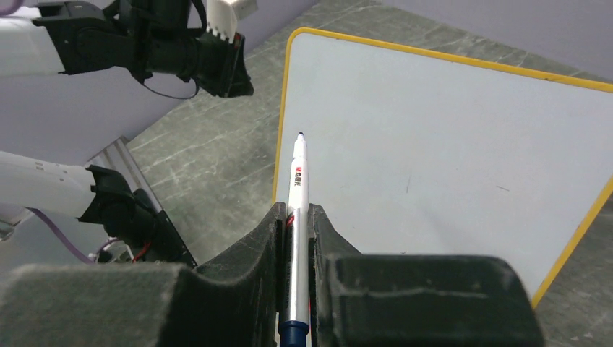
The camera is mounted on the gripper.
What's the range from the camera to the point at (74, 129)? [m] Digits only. 0.678
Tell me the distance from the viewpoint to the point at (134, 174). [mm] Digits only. 670
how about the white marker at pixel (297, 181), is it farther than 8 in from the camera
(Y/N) N
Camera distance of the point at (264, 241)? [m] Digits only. 0.099
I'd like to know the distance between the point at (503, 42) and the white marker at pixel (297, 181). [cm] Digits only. 65.1
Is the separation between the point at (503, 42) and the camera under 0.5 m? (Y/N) N
